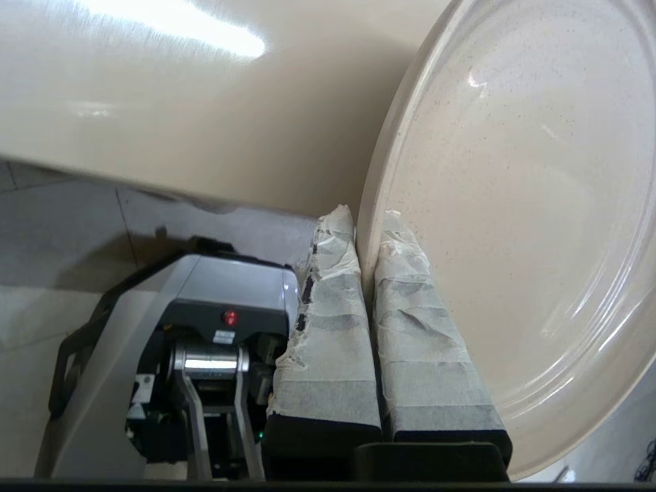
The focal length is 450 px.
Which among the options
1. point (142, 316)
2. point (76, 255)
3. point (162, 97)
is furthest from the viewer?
point (76, 255)

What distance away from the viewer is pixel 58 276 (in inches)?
38.08

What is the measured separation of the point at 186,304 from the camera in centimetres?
86.1

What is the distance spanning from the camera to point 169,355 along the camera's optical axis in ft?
3.029

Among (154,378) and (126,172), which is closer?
(126,172)

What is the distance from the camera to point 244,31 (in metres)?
0.183

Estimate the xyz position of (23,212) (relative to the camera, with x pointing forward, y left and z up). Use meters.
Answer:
(0.912, 0.639, 0.069)

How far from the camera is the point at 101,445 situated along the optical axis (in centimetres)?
83.1

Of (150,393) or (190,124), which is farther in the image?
(150,393)

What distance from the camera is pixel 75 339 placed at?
2.647 ft

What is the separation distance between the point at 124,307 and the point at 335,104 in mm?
753

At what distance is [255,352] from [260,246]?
27.6cm

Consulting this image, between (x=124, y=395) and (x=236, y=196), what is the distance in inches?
31.82

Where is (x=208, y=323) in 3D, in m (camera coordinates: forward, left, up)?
(0.891, 0.245, -0.158)

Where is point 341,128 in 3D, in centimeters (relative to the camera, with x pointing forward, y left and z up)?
(21.2, -0.6, 5.6)

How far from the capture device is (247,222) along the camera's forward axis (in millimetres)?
1143

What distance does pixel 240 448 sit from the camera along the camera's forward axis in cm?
85.2

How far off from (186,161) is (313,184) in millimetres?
60

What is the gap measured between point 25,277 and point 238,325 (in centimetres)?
47.7

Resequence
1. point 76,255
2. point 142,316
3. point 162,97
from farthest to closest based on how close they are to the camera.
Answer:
point 76,255, point 142,316, point 162,97

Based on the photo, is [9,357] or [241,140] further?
[9,357]

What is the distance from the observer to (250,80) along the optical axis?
187 millimetres

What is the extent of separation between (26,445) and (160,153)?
1.147 metres
